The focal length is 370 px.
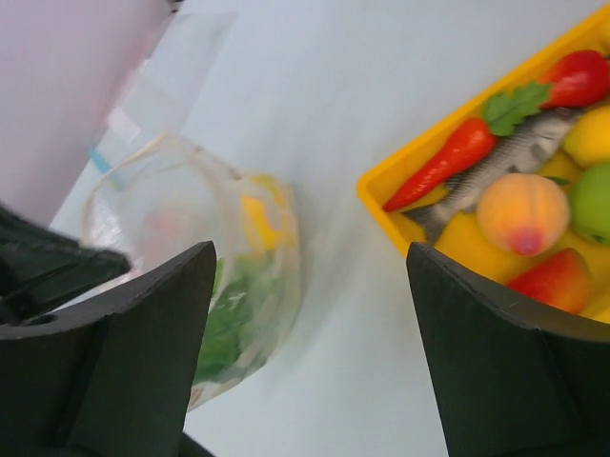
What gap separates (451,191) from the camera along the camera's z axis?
1.329 feet

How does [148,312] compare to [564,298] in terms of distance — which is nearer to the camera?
[148,312]

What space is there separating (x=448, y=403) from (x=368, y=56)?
1.753 feet

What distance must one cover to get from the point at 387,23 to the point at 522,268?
0.40 meters

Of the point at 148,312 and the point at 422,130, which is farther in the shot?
the point at 422,130

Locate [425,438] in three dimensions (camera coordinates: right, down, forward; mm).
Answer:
(121, 240, 370)

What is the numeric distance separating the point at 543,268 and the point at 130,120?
2.323 ft

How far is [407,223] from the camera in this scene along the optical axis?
1.393ft

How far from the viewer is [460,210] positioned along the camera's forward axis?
397 mm

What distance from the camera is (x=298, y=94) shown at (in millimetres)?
580

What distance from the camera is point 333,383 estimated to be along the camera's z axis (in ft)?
1.39

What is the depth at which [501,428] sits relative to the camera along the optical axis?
76 mm

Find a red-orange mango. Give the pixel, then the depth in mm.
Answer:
[558,276], 323 mm

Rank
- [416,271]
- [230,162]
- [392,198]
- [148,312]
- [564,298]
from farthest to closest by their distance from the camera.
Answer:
1. [230,162]
2. [392,198]
3. [564,298]
4. [416,271]
5. [148,312]

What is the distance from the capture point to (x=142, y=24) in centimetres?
76.9

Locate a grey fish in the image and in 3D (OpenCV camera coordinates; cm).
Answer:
(496,171), at (19.4, -3.8, 38.3)

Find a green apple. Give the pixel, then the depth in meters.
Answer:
[593,200], 0.327 meters

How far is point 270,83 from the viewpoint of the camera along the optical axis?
2.011ft

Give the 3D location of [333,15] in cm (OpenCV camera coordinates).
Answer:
(3.9, -31.1, 60.5)

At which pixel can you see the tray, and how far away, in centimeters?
(381,186), 42.1 centimeters

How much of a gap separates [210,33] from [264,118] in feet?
0.86

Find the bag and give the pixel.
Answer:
(257, 276)
